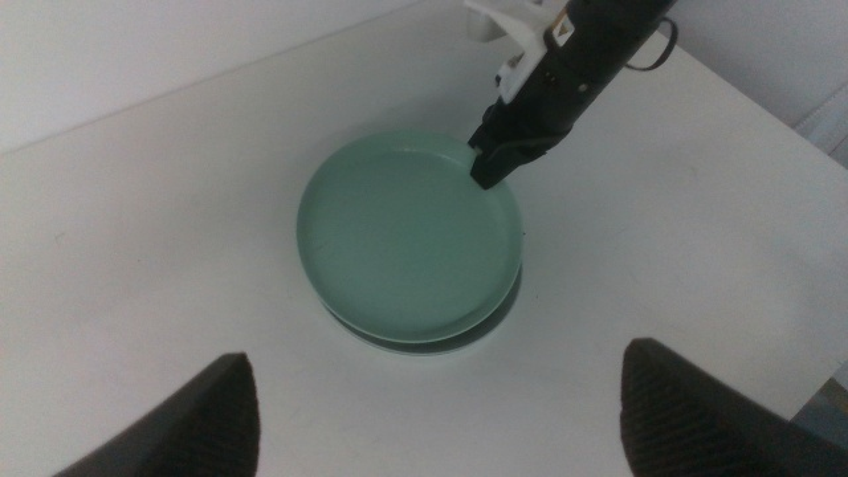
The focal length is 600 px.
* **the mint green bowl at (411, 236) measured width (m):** 0.201
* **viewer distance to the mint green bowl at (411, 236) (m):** 0.559
